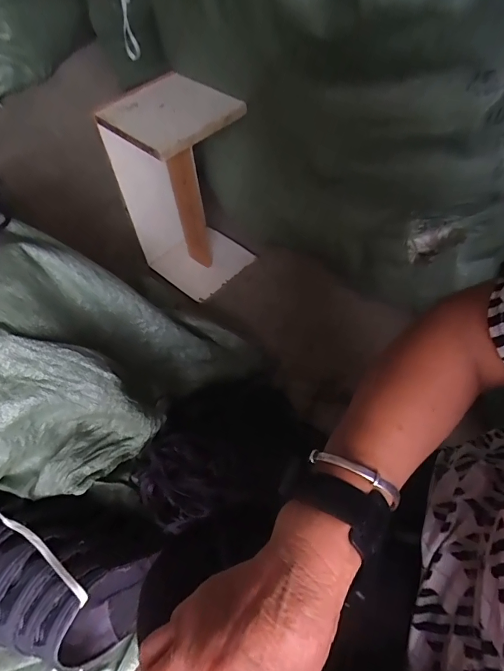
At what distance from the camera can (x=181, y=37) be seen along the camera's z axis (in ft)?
2.582

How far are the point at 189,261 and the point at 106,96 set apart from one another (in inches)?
27.18

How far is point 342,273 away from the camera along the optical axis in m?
0.941

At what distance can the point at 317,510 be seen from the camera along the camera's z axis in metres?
0.245

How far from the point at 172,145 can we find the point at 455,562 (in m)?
0.663

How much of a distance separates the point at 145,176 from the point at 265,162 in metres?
0.267

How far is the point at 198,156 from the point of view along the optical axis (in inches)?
39.35

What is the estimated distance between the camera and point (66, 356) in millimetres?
601

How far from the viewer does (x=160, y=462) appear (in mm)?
656

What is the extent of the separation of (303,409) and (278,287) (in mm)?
313

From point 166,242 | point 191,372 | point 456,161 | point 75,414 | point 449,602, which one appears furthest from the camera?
point 166,242

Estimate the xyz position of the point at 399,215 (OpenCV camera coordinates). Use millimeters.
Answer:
(296, -241, 830)

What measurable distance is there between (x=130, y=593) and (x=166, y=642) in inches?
19.04

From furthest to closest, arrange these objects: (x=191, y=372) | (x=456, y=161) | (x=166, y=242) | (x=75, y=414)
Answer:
(x=166, y=242), (x=191, y=372), (x=456, y=161), (x=75, y=414)

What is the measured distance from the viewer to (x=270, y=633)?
213mm

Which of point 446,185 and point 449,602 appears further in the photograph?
point 446,185

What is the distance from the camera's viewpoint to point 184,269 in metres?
1.066

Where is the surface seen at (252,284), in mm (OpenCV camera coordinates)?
(2, -127, 1022)

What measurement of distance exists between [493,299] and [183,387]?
0.685m

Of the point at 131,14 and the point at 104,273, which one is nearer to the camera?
the point at 104,273

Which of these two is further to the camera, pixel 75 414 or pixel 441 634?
pixel 75 414

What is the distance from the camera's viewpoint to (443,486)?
35.2cm

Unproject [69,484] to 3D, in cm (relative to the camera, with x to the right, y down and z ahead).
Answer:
(-26.8, 22.0, 60.8)
